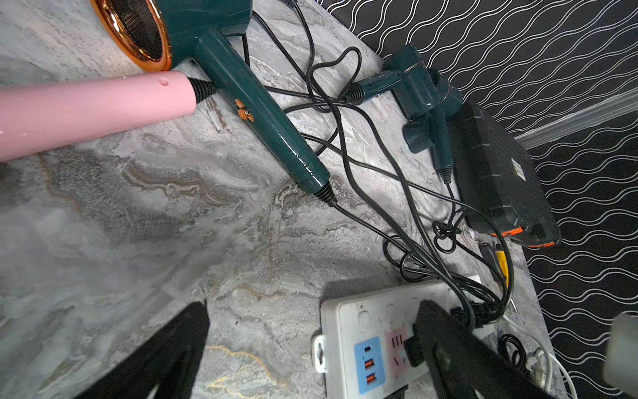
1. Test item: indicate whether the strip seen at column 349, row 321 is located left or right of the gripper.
right
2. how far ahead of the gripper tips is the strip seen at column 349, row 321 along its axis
6.5 centimetres
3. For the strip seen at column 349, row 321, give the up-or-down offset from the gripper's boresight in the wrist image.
10.0 centimetres down
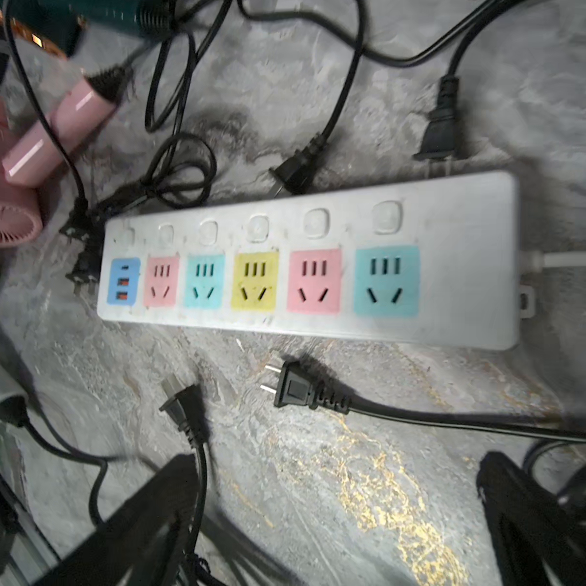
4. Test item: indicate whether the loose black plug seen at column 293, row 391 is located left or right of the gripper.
left
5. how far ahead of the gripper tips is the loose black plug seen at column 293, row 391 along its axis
9.1 centimetres
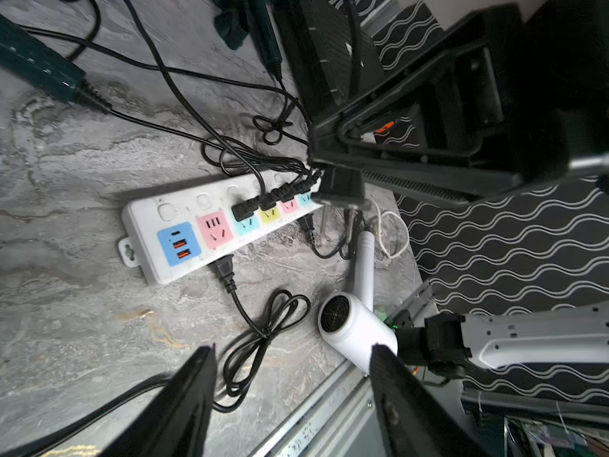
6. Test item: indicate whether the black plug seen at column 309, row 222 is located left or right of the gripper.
right
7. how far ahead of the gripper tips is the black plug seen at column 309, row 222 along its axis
30.1 centimetres
